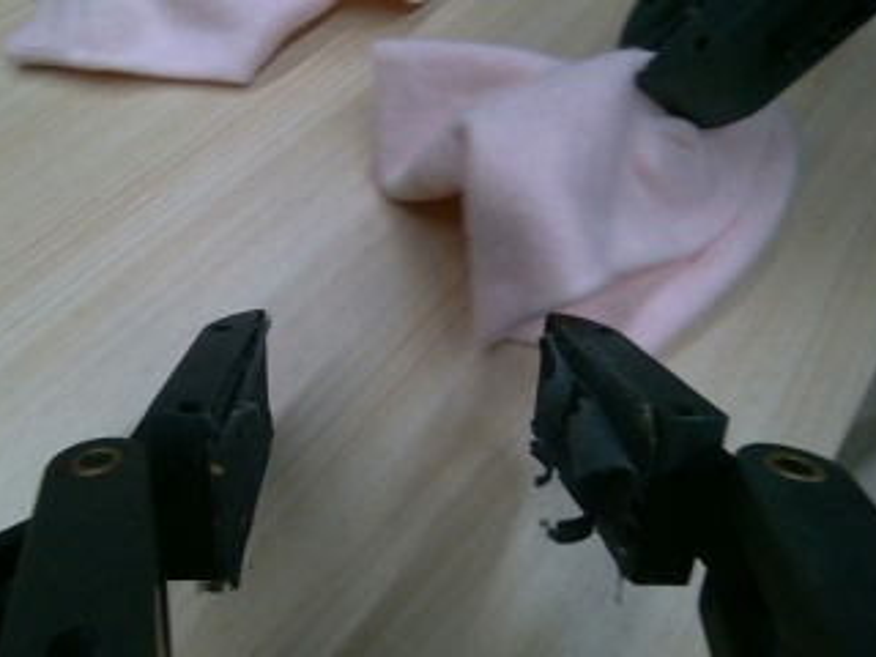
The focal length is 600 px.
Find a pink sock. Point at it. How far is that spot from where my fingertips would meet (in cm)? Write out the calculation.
Where the fingertips would meet: at (403, 368), depth ≈ 11.4 cm
Pink sock: at (625, 201), depth ≈ 11.0 cm
Ahead = object depth - fingertip depth = 11.0 - 11.4 = -0.4 cm
Right of the fingertips ≈ 4.1 cm
Down from the fingertips ≈ -3.1 cm
Total distance = sqrt(ahead^2 + right^2 + down^2) = sqrt((-0.4)^2 + 4.1^2 + (-3.1)^2) = 5.2 cm
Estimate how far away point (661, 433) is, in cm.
6.5
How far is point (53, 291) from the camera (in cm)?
12.4
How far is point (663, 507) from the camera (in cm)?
6.7
